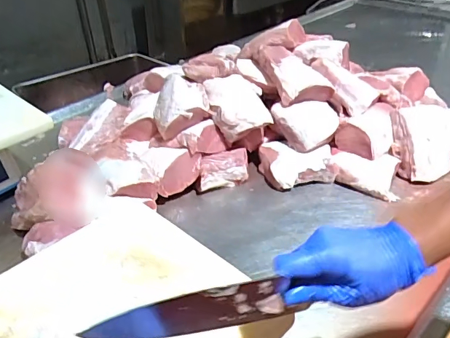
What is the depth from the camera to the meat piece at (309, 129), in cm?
97.6
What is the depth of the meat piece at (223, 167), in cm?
93.7
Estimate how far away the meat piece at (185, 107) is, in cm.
95.6
